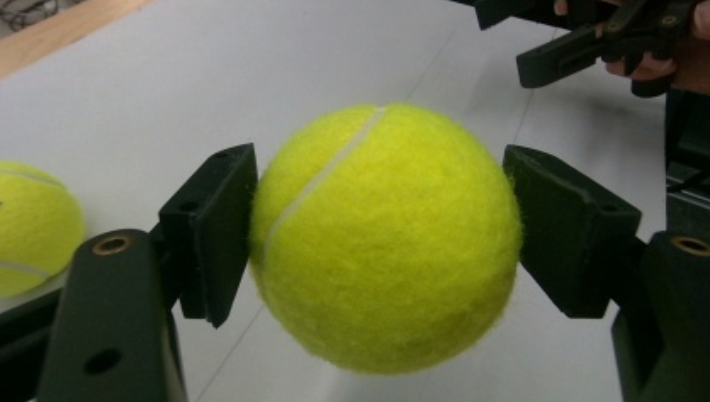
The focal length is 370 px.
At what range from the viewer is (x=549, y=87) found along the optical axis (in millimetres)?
337

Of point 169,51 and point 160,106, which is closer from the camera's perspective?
point 160,106

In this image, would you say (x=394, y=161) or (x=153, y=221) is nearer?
(x=394, y=161)

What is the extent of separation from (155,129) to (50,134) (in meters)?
0.073

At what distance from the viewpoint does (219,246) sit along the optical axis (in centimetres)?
8.3

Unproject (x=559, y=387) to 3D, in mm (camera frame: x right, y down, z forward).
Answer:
(102, 93, 182)

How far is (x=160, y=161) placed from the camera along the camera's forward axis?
25.6cm

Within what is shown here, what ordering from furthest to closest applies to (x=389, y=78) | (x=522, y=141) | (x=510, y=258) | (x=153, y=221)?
(x=389, y=78)
(x=522, y=141)
(x=153, y=221)
(x=510, y=258)

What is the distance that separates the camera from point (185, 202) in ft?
0.260

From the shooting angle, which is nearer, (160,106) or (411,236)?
(411,236)

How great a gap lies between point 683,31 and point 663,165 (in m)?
0.125

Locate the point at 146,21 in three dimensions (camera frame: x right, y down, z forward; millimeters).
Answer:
(-208, -180, 366)

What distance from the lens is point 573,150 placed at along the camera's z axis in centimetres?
28.8

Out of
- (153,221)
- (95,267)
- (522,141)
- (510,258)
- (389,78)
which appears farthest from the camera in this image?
(389,78)

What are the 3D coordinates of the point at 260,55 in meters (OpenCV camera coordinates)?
(-0.087, -0.136, 0.341)

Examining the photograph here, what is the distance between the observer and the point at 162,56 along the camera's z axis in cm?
33.1

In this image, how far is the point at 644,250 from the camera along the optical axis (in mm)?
76

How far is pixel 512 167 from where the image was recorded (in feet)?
0.346

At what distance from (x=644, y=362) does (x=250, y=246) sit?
8.7 cm

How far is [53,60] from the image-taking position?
31.9 cm

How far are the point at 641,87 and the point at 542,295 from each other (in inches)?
7.69

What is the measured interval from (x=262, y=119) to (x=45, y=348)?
9.49 inches

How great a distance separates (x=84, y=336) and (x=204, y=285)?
0.027 metres
